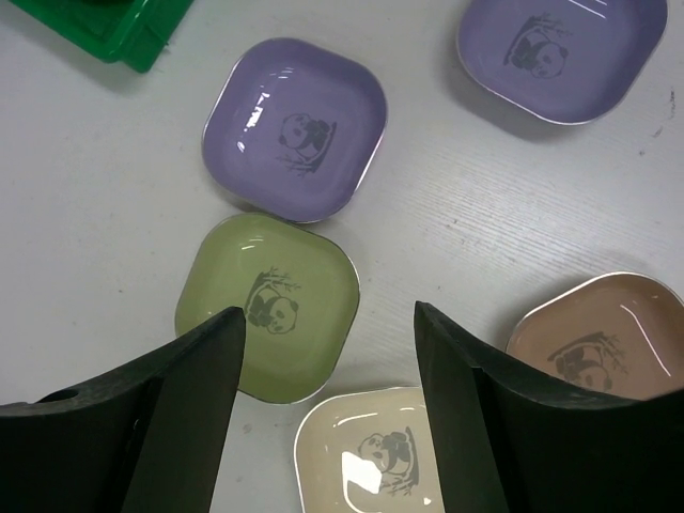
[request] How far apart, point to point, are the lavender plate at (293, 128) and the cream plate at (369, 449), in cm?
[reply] I get 29.1 cm.
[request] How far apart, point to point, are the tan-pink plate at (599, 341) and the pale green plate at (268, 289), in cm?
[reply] I get 28.2 cm.
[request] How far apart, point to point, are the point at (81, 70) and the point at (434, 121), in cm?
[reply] I get 35.0 cm.
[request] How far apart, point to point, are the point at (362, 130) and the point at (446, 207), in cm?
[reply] I get 10.0 cm.
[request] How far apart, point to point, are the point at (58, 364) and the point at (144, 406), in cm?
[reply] I get 41.1 cm.
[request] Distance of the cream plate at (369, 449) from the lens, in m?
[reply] It's 0.362 m away.
